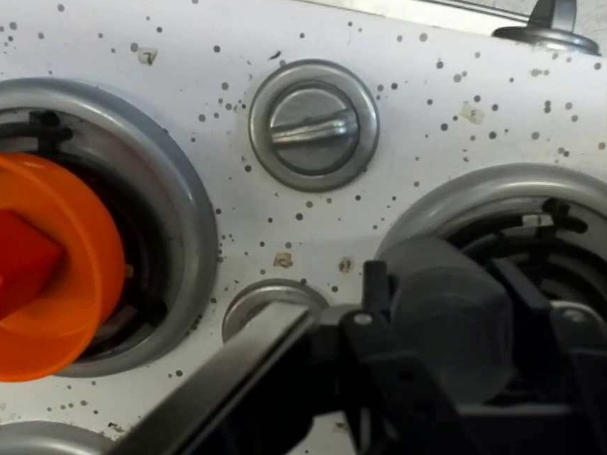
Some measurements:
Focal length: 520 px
Query: Not the pixel distance, the real one: how far is the stove located at (329,221) from the burner located at (545,246)? I need it in centimetres.
Result: 9.1
Query: What's the distance between pixel (123,427) and pixel (478,177)? I need it in centimetres.
Result: 21.7
Query: In the actual world, pixel (339,414) is how far from pixel (319,71)? I need it in centimetres.
Result: 16.6
Query: How far away does pixel (478,177) sit from the point where this was shot? I need it in centimetres.
Result: 21.0
Query: Could you estimate how far the stove located at (329,221) is from the camera? I need it in centimetres.
Result: 22.9
Query: Depth order question: does the burner located at (545,246) come after pixel (30,411) going away from the camera? Write 1 for yes and 0 for no.
Result: 0
Query: Tell me how far into the scene pixel (519,51) sits, measured from the camera. I need it in centimetres.
Result: 19.9
